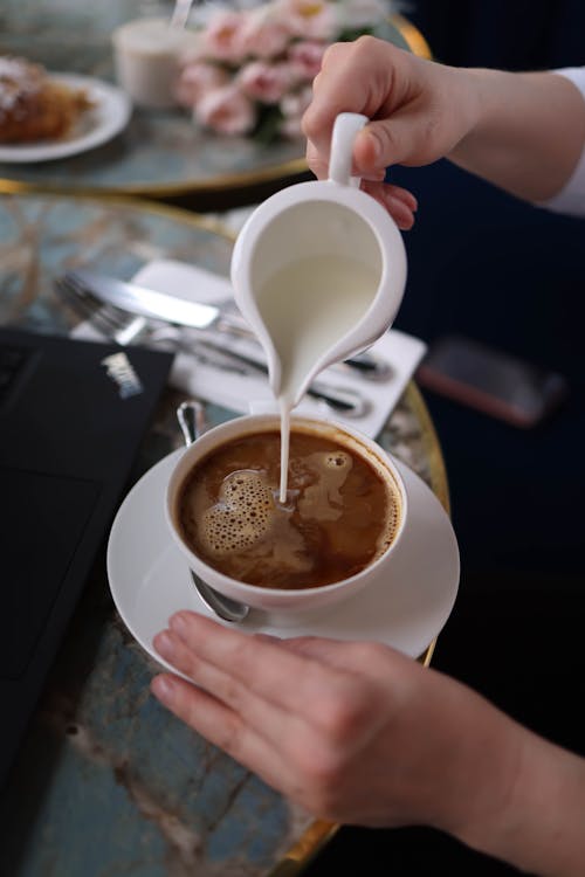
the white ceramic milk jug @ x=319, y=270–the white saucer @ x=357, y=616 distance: 15.8 cm.
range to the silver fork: 72.0 cm.
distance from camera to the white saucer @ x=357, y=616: 55.4 cm.
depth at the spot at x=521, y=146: 73.0 cm.
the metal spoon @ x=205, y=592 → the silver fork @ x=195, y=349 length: 20.1 cm.
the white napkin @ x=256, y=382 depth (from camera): 69.6 cm.
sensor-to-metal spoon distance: 55.8 cm.
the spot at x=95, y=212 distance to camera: 83.9 cm.
